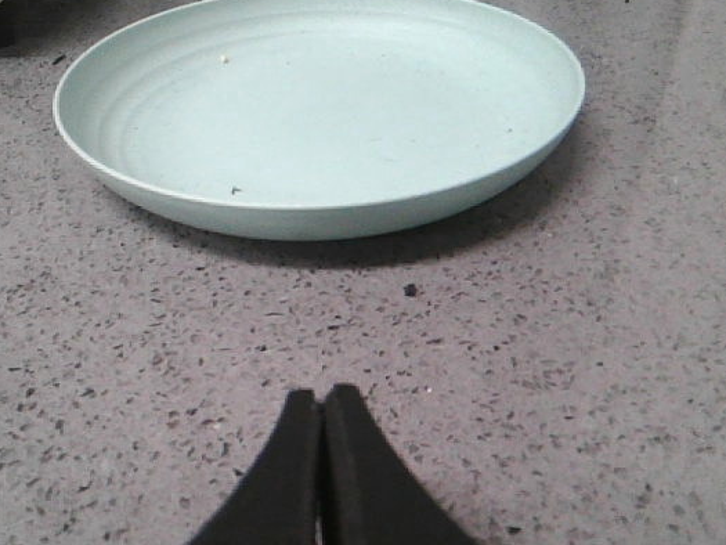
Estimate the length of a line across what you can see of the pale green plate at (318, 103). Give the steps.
Actual size ≈ 18.1 cm
Opposite edges: (53, 113), (578, 113)
Size in the image = 578 - 53 = 525 px
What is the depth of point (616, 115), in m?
0.282
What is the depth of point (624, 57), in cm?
33.0
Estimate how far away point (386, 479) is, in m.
0.083
